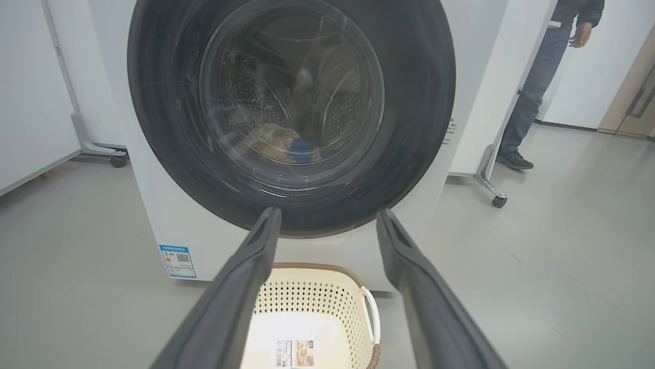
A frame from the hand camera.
In this picture, how far from the camera is the point at (584,303)? [centimetres] Answer: I'd estimate 69.3 cm.
Estimate the distance between the camera and the point at (287,252). [centimetres] Answer: Close to 56.6 cm.
Estimate the camera's range to the point at (353,276). [centimetres] Answer: Around 52.3 cm.
